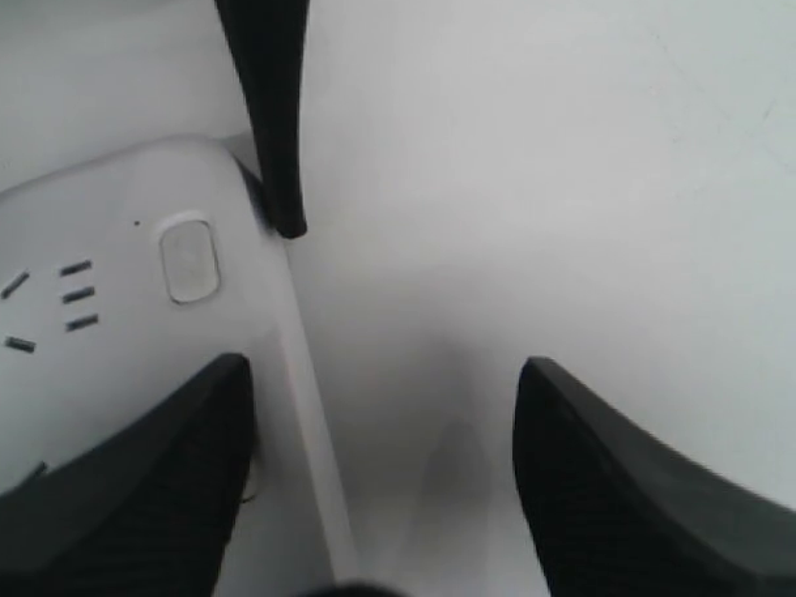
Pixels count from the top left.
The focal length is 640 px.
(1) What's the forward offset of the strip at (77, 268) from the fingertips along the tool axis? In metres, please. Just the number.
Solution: 0.025
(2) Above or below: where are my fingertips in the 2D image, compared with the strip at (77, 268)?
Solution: below
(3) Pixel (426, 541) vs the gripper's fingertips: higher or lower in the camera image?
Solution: lower
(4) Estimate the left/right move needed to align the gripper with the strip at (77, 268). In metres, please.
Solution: 0.063 to the left
